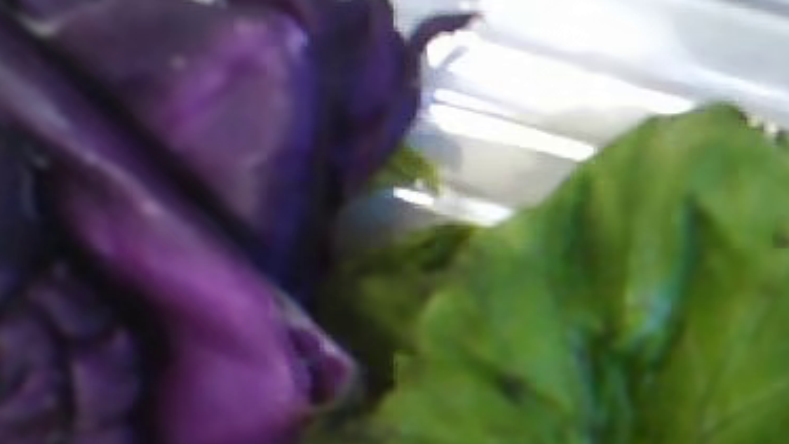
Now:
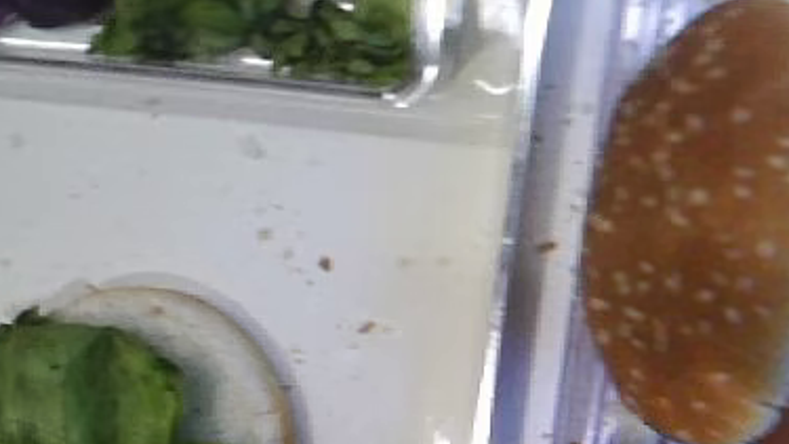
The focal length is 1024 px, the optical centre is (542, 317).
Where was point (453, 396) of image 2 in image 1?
out of view
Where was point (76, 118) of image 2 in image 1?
out of view
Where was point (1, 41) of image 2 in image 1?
out of view
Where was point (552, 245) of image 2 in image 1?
out of view
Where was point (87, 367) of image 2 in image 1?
out of view
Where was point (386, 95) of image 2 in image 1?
out of view
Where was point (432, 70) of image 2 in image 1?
out of view
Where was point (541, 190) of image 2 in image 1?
out of view
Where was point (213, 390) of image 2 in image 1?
out of view
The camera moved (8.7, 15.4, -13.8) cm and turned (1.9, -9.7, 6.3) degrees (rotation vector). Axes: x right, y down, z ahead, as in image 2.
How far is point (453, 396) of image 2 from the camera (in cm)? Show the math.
In image 1: out of view, so can't triangulate
Depth by eye ≈ 29.0 cm
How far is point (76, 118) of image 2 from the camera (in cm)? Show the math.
In image 1: out of view, so can't triangulate
Depth by eye ≈ 29.6 cm
